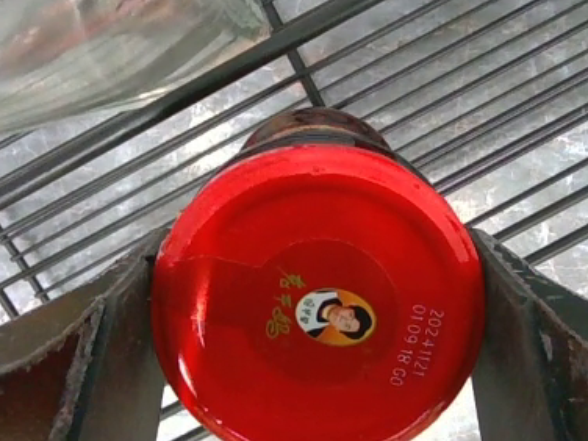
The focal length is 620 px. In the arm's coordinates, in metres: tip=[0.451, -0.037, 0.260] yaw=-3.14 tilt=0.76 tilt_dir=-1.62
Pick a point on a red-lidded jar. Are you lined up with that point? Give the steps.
Red-lidded jar: pixel (319, 302)
Spot straight below the gripper: (322, 247)
Gap right in the picture ≈ -0.002 m
Gap up in the picture ≈ -0.002 m
Picture right, in the arm's axes = (cos(yaw), sin(yaw)) = (cos(-3.14), sin(-3.14)) = (-1.000, -0.002)
Picture up, in the arm's axes = (-sin(yaw), cos(yaw)) = (0.002, -1.000)
Move = gap right * picture right + gap up * picture up = -0.002 * (-1.000, -0.002) + (-0.002) * (0.002, -1.000) = (0.002, 0.002) m
Goal = tip + move = (0.451, -0.037) + (0.002, 0.002) = (0.453, -0.035) m
Length of the move = sqrt(0.002^2 + 0.002^2) = 0.003 m
Lined up (within 0.02 m)? 0.003 < 0.02, so yes
